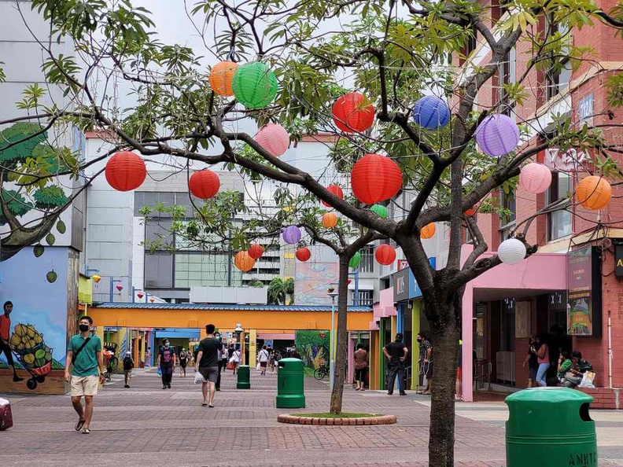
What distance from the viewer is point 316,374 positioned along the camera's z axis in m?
53.5

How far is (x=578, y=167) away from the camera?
762 inches

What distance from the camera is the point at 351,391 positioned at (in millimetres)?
33062

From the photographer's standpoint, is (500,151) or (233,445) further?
(233,445)

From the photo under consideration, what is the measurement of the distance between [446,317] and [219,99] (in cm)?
383

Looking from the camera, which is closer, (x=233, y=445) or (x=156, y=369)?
(x=233, y=445)

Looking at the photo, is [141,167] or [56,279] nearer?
[141,167]

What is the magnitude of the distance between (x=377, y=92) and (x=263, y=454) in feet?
17.0

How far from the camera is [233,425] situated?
55.7 feet

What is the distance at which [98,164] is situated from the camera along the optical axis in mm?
55719

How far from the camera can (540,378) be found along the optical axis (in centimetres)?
2273

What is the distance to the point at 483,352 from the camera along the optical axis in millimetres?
33281

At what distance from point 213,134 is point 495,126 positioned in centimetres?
293

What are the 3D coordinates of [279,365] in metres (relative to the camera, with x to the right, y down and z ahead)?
(-0.67, 2.78, 20.38)

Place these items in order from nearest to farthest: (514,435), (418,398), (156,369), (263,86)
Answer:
(514,435), (263,86), (418,398), (156,369)

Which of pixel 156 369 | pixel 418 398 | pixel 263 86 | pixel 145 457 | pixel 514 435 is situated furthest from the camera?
pixel 156 369

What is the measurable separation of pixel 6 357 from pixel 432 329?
66.3ft

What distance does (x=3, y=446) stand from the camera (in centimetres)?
1358

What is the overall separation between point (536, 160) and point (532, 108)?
10.3 ft

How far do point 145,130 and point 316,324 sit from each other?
107ft

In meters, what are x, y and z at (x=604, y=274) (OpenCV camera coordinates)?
(6.26, 0.88, 20.64)

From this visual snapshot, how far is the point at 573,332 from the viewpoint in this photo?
71.4ft

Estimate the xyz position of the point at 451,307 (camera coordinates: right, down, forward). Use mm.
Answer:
(1395, 743, 9656)
